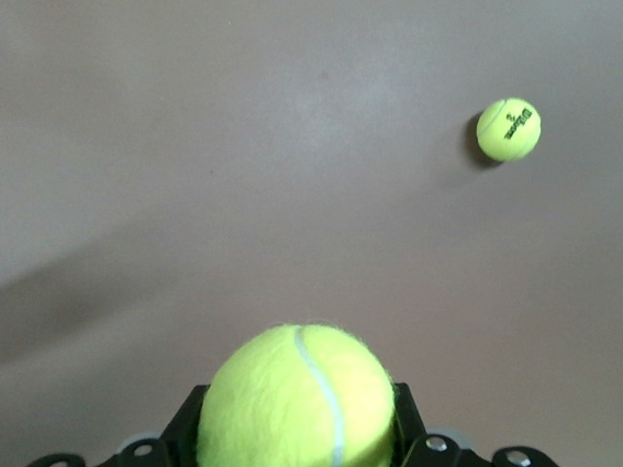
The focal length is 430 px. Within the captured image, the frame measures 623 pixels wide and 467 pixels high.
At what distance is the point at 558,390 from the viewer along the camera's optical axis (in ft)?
1.807

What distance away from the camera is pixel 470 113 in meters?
0.500

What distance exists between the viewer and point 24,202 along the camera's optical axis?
0.421 m

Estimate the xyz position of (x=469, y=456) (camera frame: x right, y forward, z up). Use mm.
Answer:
(42, 108, -59)

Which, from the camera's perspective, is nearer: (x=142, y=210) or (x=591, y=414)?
(x=142, y=210)

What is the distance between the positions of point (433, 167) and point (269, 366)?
0.419m

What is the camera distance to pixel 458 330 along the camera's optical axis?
0.516 meters

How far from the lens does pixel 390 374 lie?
0.504 m

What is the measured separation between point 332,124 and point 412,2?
166 millimetres

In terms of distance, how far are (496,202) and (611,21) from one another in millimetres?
275

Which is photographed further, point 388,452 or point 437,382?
point 437,382

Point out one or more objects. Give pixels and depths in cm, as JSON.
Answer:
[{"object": "held tennis ball", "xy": [298, 418], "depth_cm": 11.3}]

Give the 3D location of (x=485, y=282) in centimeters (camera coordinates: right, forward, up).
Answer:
(21.6, 51.8, -6.2)

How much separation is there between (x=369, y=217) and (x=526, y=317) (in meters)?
0.251

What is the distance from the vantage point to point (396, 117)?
1.587 ft

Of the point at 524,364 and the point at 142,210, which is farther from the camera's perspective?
the point at 524,364

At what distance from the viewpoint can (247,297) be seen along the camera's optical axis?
46.7 cm

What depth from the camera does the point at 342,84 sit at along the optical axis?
47.0 cm
